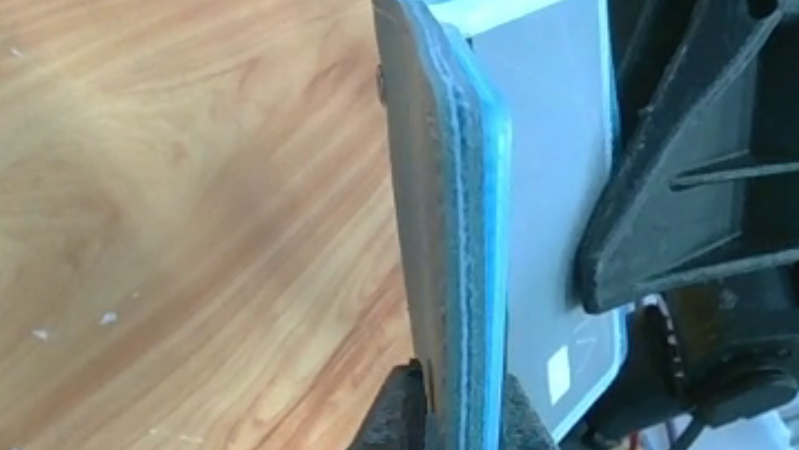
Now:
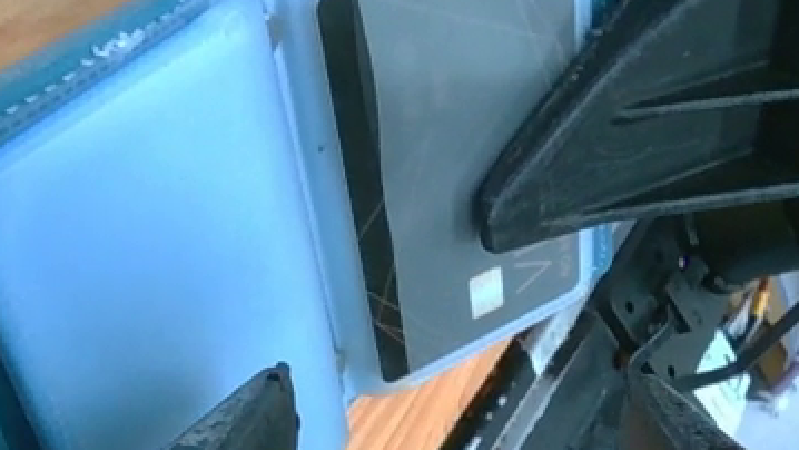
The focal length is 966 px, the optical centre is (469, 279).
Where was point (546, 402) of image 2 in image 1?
out of view
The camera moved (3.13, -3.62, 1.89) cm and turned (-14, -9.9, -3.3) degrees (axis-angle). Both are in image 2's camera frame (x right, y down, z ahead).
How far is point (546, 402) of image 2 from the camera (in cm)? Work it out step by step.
Same point in image 1: out of view, so can't triangulate
Depth ≈ 40.7 cm
